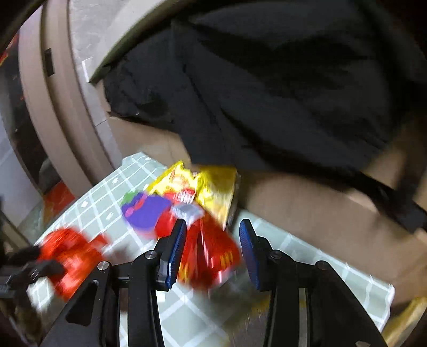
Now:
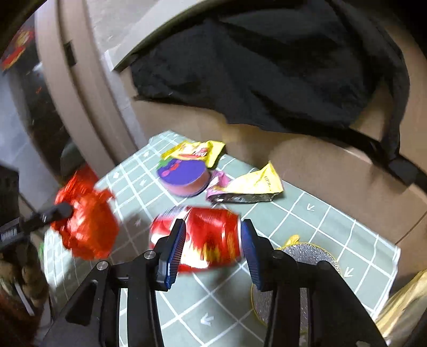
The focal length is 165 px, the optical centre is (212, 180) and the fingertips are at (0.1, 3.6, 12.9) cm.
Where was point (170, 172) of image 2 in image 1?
[134, 210]
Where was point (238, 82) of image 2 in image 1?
[208, 104]
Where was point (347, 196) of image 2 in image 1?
[341, 241]
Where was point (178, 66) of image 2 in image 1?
[143, 81]
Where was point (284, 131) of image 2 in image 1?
[267, 168]
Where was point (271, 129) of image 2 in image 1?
[249, 166]
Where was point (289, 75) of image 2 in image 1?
[279, 97]
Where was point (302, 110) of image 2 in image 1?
[293, 146]
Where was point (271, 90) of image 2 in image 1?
[251, 116]
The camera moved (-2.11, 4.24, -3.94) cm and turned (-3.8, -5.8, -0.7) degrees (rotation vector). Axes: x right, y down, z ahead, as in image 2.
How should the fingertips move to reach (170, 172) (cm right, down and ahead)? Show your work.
In image 1: (134, 210)
Lens distortion: too large to triangulate
Depth ≈ 28.0 cm
Right of the camera ≈ -7.3 cm
Down from the camera ≈ -1.5 cm
From the fingertips = (right, down, depth) - fingertips = (-7.3, -1.5, 28.0) - (0.1, 3.6, 12.9) = (-7.4, -5.1, 15.1) cm
Between the fingers? no
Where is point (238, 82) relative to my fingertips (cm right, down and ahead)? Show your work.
In image 1: (208, 104)
Lens distortion: too large to triangulate
Depth ≈ 17.5 cm
Right of the camera ≈ 3.2 cm
Down from the camera ≈ -12.1 cm
From the fingertips = (right, down, depth) - fingertips = (3.2, -12.1, 17.5) - (0.1, 3.6, 12.9) = (3.1, -15.7, 4.6) cm
Between the fingers? no
